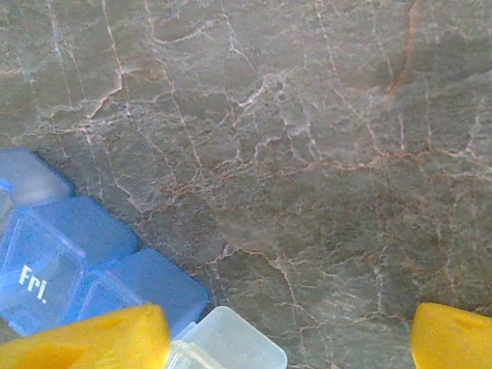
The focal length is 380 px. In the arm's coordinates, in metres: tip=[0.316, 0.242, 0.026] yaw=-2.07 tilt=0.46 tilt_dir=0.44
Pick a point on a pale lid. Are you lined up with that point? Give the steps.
Pale lid: pixel (228, 356)
Spot straight below the gripper: (303, 301)
Error right in the image: about -0.013 m
Error up in the image: about -0.008 m
Image right, in the arm's axes = (cos(yaw), sin(yaw)) = (cos(-2.07), sin(-2.07)) = (-0.479, -0.878)
Image up, in the arm's axes = (-sin(yaw), cos(yaw)) = (0.878, -0.479)
Move = error right * image right + error up * image up = -0.013 * (-0.479, -0.878) + (-0.008) * (0.878, -0.479) = (-0.001, 0.015) m
Goal = tip + move = (0.316, 0.242) + (-0.001, 0.015) = (0.315, 0.257) m
Distance to move = sqrt((-0.001)^2 + 0.015^2) = 0.015 m
Lined up (within 0.02 m)? 0.015 < 0.02, so yes
